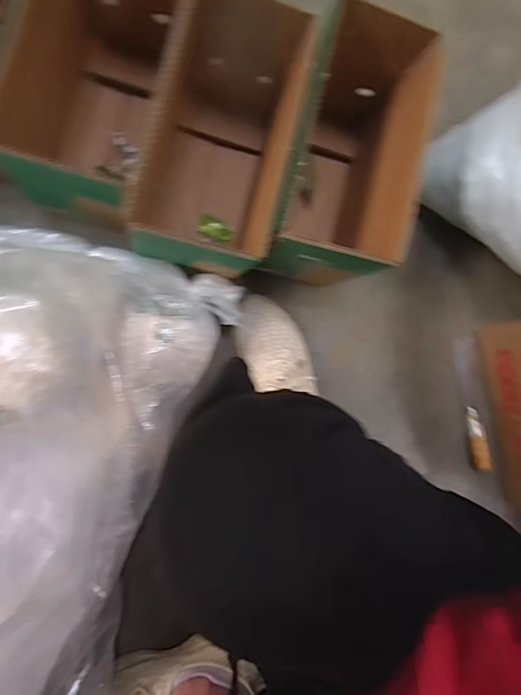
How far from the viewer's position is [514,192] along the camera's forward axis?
1.835 feet

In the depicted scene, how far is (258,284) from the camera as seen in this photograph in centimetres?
67.7

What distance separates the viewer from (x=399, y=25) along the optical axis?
45.4cm

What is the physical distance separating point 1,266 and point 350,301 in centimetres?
45.9

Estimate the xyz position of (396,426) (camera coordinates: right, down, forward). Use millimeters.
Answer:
(207, 119, 684)

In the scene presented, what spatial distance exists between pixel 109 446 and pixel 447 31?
2.703ft

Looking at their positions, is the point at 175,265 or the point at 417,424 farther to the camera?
the point at 417,424

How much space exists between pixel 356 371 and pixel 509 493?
30.5cm

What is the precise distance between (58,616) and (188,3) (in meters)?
0.622

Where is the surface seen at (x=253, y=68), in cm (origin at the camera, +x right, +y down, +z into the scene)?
(-0.9, -35.5, 54.2)

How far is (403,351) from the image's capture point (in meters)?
0.691

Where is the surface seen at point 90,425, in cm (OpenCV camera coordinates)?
(-17.4, 7.9, 46.0)

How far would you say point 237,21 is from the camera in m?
0.483

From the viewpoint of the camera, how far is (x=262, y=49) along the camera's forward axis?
0.517 m

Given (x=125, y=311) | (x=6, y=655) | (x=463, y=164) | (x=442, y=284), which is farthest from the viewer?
(x=442, y=284)

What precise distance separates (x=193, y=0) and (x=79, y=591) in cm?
61.1

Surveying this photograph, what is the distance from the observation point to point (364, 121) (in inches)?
24.32

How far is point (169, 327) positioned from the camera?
532 millimetres

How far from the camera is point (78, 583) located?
464mm

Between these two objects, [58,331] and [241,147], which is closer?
[58,331]

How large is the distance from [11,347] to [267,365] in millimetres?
306

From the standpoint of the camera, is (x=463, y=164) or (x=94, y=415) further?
(x=463, y=164)

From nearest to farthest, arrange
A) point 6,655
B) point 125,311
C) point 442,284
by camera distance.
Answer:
point 6,655
point 125,311
point 442,284
